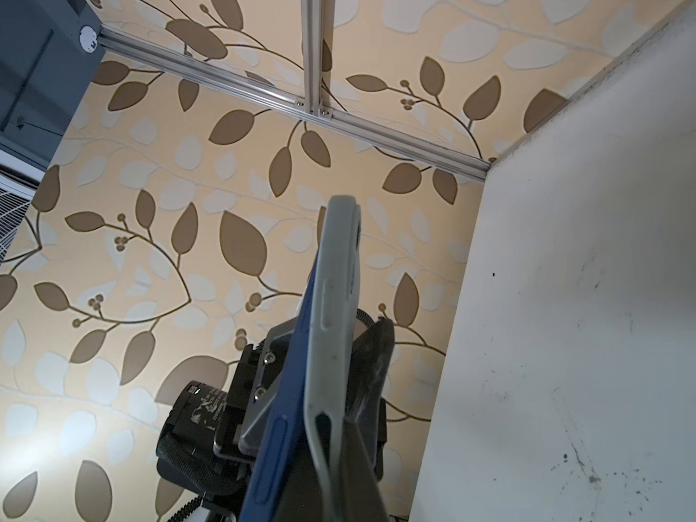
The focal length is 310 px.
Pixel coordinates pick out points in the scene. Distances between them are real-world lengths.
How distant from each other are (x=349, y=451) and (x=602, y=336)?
33.4 cm

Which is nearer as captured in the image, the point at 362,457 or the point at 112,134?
the point at 362,457

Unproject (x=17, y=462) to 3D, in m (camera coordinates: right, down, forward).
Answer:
(-0.638, 0.362, 0.558)

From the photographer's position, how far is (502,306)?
19.16 inches

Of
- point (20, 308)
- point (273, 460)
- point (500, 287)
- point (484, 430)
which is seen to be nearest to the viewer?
point (273, 460)

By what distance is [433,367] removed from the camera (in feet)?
2.250

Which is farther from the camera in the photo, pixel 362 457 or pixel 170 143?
pixel 170 143

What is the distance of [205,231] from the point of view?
661 millimetres

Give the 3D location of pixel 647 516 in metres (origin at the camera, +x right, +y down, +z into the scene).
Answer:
(0.212, 0.171, 0.237)

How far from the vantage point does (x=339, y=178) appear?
71.8 cm

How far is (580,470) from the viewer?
29.4 centimetres

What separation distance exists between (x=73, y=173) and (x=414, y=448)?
0.911 meters

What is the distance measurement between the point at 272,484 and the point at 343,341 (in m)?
0.036

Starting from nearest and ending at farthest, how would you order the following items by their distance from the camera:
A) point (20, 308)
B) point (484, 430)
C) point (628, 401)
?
point (628, 401)
point (484, 430)
point (20, 308)

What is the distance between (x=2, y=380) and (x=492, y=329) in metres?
0.915

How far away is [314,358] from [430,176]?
0.723 m

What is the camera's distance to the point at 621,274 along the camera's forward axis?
0.313 meters

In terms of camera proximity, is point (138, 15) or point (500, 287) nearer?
point (500, 287)

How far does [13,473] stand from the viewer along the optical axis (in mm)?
555

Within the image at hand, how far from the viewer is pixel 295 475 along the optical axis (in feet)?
0.233

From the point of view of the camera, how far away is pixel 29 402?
0.572 m

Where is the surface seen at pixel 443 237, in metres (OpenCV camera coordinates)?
(0.215, -0.049, 0.730)

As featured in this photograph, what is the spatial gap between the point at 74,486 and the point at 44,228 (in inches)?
19.10
